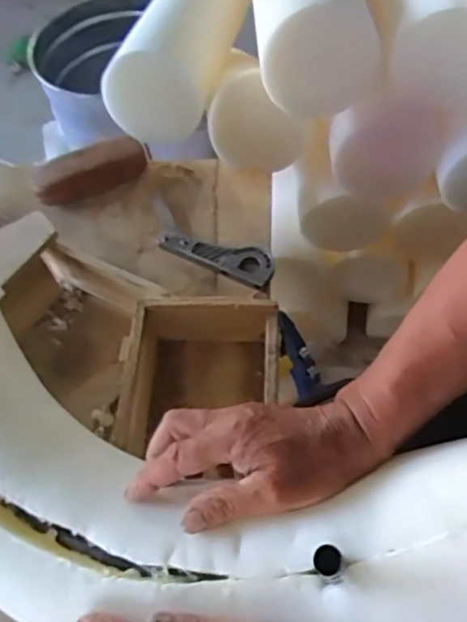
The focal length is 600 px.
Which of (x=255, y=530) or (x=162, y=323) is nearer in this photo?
(x=255, y=530)

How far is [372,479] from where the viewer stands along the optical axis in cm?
38.2

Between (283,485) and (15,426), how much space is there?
225 millimetres

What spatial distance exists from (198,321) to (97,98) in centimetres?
51.9

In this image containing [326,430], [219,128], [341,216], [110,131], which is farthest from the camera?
[110,131]

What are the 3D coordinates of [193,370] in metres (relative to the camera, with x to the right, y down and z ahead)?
(-0.044, 0.067, 0.676)

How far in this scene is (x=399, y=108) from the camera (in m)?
0.700

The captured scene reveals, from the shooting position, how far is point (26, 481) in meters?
0.429

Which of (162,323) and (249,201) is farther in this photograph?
(249,201)

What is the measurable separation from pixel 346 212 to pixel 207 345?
29.4 centimetres

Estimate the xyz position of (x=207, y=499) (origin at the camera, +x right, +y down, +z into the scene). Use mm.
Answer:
(-16, 118, 379)

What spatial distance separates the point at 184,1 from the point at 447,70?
38.1 cm

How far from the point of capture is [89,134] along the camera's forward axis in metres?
1.075

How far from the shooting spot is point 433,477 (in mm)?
367

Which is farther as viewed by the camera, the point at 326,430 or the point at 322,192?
the point at 322,192

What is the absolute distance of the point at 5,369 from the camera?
51.5 centimetres

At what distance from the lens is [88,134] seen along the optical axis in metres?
1.076

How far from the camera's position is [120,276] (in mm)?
670

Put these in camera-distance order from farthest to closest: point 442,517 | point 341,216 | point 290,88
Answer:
point 341,216 → point 290,88 → point 442,517

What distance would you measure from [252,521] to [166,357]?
0.330 m

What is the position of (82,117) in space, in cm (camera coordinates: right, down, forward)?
(-25.8, -33.2, 103.3)

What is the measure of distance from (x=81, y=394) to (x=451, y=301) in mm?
377

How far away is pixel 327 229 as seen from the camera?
33.62 inches
